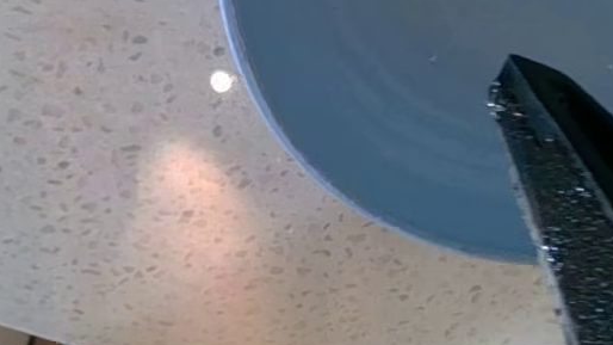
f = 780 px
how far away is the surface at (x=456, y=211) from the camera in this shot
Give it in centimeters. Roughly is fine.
The surface at (x=456, y=211) sits about 20 cm away.

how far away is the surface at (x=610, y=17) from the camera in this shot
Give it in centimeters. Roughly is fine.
The surface at (x=610, y=17) sits about 19 cm away.

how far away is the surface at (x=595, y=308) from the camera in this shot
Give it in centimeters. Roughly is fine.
The surface at (x=595, y=308) sits about 10 cm away.

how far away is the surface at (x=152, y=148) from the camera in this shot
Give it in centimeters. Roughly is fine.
The surface at (x=152, y=148) sits about 22 cm away.

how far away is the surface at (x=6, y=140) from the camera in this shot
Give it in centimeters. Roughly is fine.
The surface at (x=6, y=140) sits about 20 cm away.

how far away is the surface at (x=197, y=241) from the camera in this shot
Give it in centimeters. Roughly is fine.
The surface at (x=197, y=241) sits about 25 cm away.

